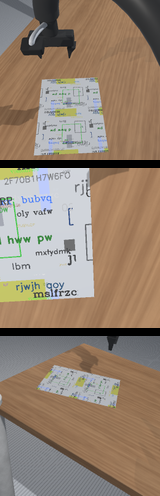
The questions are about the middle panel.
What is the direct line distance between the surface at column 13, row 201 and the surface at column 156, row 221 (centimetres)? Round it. around 15 centimetres
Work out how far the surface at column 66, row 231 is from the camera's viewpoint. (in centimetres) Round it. around 27 centimetres
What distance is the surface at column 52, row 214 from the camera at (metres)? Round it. around 0.26 metres
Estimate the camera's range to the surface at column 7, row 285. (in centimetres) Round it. around 28 centimetres
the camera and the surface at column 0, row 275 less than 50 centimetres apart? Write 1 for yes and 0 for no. 1
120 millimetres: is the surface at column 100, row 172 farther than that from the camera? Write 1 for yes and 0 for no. 1
